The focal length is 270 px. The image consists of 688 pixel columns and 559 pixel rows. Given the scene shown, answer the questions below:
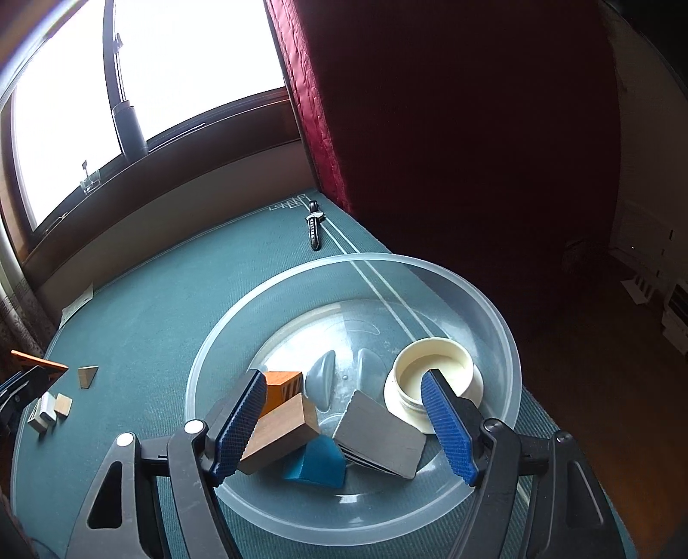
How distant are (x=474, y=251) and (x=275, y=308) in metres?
0.48

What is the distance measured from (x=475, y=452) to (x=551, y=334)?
3.528ft

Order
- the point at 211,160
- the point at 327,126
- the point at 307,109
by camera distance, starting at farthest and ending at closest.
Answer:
the point at 211,160 → the point at 307,109 → the point at 327,126

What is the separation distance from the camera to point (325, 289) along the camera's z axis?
0.833 ft

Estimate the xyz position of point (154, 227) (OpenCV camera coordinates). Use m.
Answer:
(-0.477, -0.186, 0.514)

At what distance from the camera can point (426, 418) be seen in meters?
0.14

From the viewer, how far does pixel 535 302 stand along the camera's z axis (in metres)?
0.77

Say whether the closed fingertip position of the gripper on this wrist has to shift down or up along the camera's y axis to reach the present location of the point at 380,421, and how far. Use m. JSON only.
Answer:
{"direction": "down", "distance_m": 0.025}

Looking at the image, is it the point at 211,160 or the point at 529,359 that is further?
the point at 529,359

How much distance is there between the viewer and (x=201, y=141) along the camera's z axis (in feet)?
1.52

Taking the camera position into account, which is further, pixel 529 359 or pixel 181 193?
pixel 529 359

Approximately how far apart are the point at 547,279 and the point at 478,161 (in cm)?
57.3

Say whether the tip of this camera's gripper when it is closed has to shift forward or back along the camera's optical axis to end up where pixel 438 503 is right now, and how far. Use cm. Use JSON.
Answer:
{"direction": "back", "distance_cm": 4.5}

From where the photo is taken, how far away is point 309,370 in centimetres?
19.7

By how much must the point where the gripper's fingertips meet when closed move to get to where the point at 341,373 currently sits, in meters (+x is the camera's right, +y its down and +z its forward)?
(-0.004, 0.016, 0.060)

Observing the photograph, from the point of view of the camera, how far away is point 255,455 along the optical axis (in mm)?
123

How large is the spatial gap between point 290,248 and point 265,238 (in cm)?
7.5

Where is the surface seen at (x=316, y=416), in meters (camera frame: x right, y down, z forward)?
(-0.017, 0.065, 0.140)

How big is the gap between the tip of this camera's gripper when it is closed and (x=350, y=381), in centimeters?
5.7

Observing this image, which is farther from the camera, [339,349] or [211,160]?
[211,160]

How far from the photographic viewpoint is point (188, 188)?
507 mm

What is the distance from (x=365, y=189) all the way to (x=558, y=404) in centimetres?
86.6

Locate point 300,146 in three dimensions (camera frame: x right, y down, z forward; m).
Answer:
(-0.109, -0.373, 0.553)

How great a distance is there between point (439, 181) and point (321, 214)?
222 millimetres

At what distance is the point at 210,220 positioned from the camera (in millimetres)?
564

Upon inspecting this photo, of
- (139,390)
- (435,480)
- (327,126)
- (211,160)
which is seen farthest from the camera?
(211,160)

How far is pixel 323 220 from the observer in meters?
0.41
